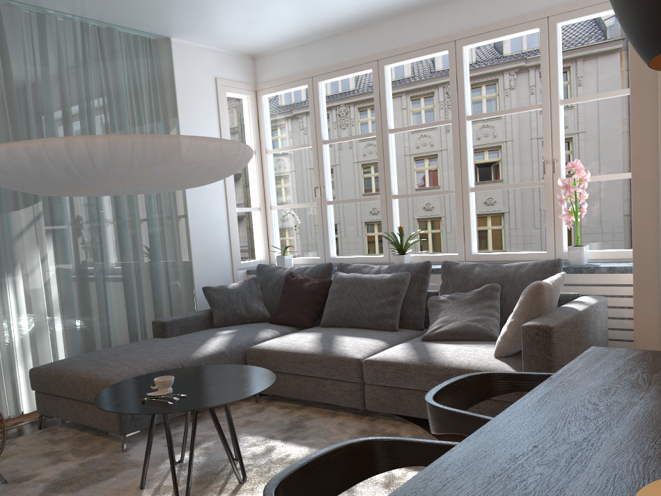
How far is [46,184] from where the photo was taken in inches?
118

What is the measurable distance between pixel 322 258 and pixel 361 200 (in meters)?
0.68

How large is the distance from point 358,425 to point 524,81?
2336 inches

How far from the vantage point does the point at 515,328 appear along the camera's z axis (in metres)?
3.15

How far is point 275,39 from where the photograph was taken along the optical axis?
5.43 m

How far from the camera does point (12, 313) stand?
4.08 m

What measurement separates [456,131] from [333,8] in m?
1.30

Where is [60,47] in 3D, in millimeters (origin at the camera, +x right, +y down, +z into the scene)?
(-1887, -1393, 4438)

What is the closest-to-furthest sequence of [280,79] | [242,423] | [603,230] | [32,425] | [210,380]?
[210,380], [242,423], [32,425], [280,79], [603,230]

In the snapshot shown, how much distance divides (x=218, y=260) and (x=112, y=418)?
226cm

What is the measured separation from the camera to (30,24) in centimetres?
428

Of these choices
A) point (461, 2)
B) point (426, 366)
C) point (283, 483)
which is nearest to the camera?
point (283, 483)

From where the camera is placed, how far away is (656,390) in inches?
65.9

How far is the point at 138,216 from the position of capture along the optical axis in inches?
192

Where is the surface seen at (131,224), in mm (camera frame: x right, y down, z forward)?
(-1542, -177, 4818)

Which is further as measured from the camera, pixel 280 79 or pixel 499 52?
pixel 499 52

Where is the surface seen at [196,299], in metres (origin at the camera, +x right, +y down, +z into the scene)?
(-1.15, 0.44, 5.29)

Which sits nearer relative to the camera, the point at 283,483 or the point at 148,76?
the point at 283,483

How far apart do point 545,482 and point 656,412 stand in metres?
0.53

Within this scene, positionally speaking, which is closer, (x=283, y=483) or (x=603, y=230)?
(x=283, y=483)

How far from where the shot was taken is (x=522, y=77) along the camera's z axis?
2275 inches

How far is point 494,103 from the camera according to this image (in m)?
59.6

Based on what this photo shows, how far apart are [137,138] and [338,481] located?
74.9 inches
